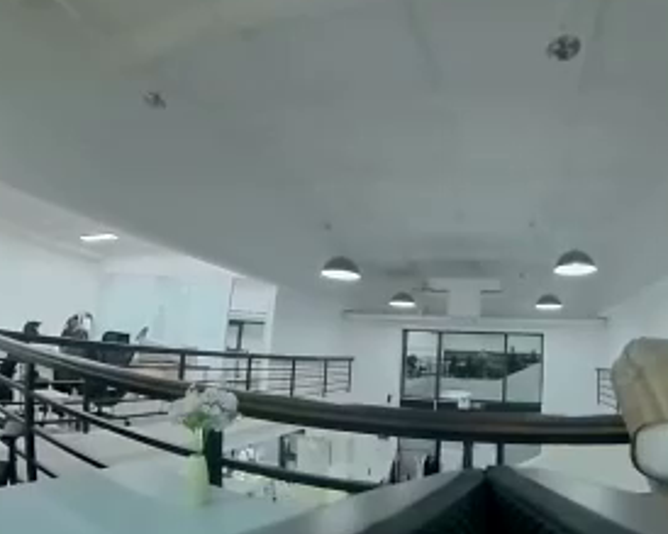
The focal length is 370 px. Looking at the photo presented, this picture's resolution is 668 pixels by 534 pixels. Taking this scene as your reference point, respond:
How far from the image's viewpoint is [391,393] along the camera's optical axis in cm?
728.0

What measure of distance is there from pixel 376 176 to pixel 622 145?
283.8cm

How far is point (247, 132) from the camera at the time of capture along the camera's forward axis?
13.613ft

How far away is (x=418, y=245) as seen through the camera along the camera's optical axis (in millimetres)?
6031

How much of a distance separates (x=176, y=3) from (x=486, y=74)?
253.5 centimetres

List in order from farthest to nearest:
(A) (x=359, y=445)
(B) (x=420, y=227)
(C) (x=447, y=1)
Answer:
(A) (x=359, y=445)
(B) (x=420, y=227)
(C) (x=447, y=1)

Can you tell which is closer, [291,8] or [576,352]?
[291,8]

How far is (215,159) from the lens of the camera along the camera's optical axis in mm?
4280

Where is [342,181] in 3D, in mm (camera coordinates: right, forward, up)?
(82, 4750, 1079)

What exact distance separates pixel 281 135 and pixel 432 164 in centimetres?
169.7

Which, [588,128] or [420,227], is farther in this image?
[420,227]

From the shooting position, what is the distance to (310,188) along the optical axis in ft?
16.637

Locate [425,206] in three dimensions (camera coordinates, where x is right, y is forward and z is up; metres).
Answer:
(1.207, 4.905, 0.844)

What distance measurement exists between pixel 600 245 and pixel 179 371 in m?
6.095

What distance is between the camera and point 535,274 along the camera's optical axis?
6.062 meters

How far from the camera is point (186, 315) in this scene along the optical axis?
677.8 centimetres

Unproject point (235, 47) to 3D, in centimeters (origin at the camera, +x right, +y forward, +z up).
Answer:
(-92.9, 303.9, 182.0)

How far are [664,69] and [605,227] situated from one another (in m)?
2.846

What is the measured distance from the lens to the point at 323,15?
257.9cm

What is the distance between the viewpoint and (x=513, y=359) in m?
6.605

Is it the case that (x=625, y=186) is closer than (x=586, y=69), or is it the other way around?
(x=586, y=69)

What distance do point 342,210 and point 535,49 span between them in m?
3.526

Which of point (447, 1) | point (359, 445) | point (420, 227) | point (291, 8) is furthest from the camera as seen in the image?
point (359, 445)
